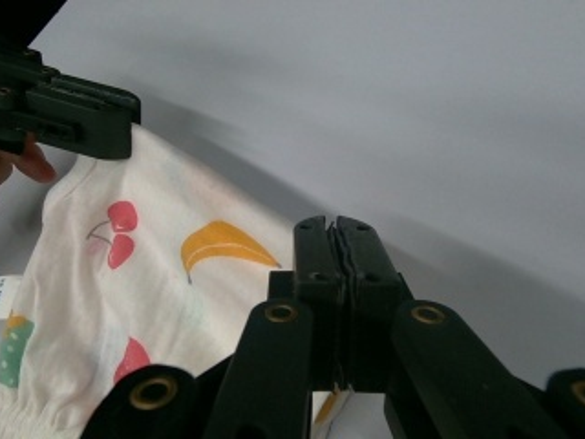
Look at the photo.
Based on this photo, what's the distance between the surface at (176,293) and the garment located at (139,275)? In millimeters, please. 24 mm
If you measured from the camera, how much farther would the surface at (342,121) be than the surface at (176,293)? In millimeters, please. 31 mm
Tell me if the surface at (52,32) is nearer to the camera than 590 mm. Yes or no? yes
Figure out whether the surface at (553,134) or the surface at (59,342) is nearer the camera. the surface at (553,134)
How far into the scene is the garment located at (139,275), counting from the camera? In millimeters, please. 160 mm
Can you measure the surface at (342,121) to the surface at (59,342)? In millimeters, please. 154 mm
